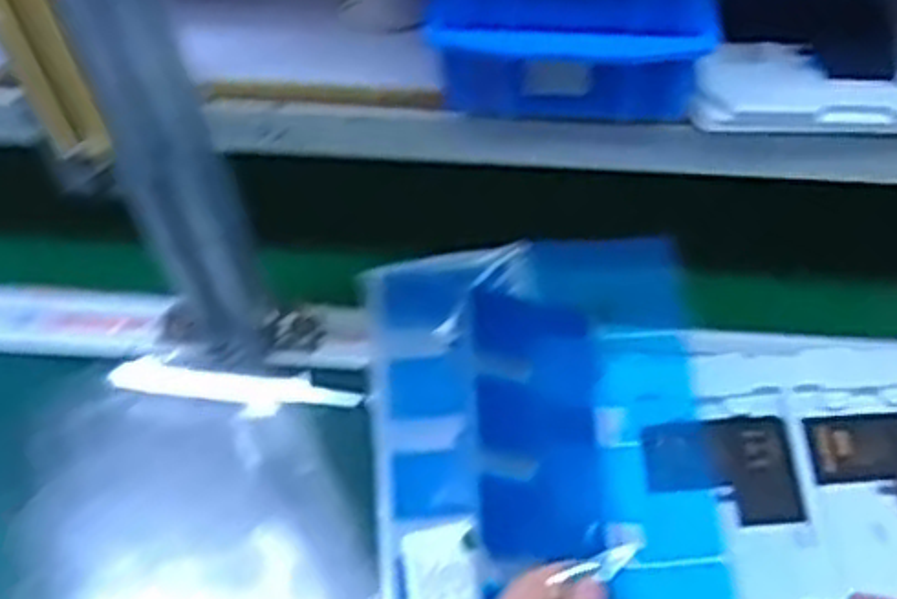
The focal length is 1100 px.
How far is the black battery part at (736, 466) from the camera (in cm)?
66.3
